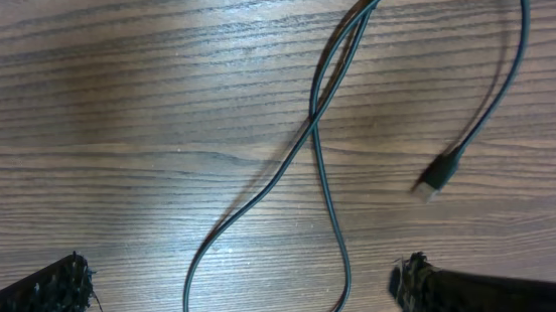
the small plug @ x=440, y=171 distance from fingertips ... 215 millimeters
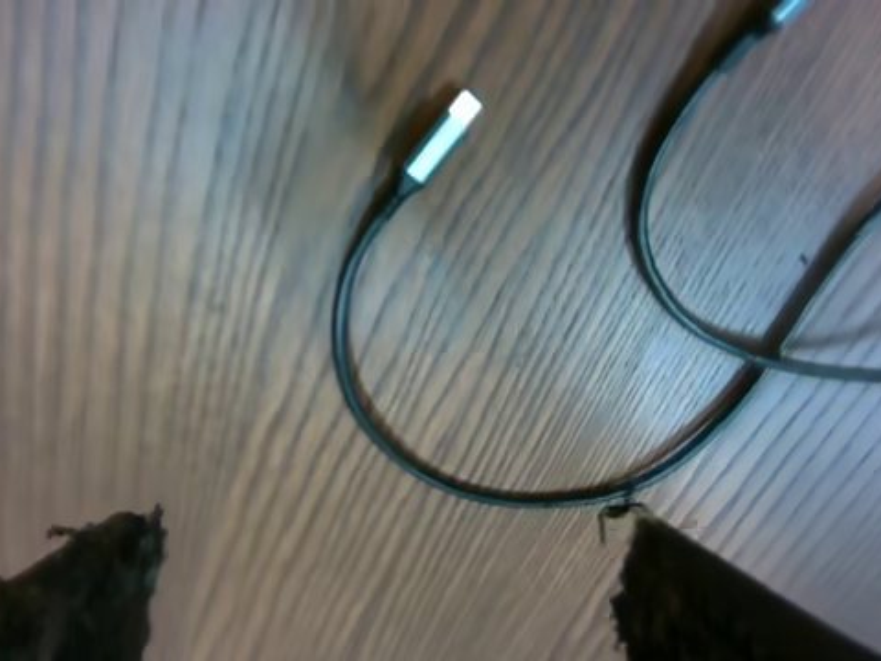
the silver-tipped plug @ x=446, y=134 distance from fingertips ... 120 millimeters
